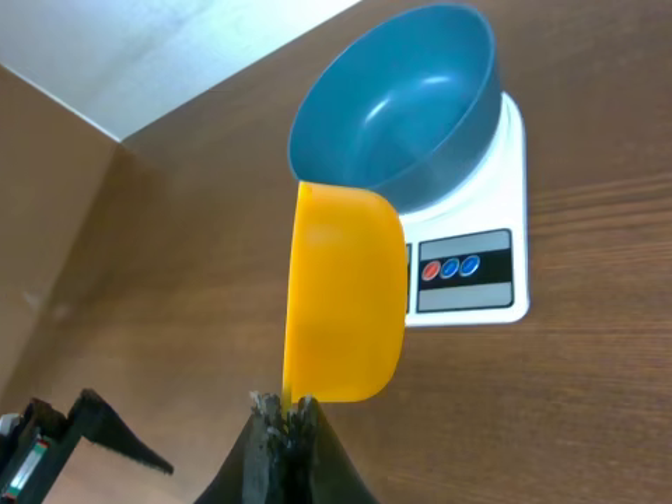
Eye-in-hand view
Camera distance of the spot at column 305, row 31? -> ~69.3 cm
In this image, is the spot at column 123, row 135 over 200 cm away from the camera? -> no
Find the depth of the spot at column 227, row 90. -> ~77.7 cm
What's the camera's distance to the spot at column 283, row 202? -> ~52.2 cm
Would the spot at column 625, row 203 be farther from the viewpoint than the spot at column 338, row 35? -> no
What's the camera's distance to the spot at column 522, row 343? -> ~30.0 cm
